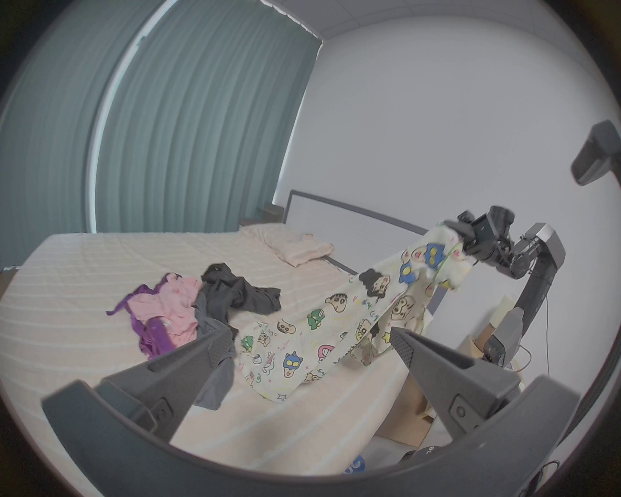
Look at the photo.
| pixel (423, 230) depth (cm) | 84.8 |
| pixel (438, 251) depth (cm) | 21.8 |
| pixel (339, 270) observed depth (cm) | 115.2 |
| shallower of pixel (362, 177) and pixel (247, 373) | pixel (247, 373) |
| pixel (240, 362) range from camera (cm) | 36.9 |
| estimated depth of pixel (442, 204) (cm) | 76.5 |
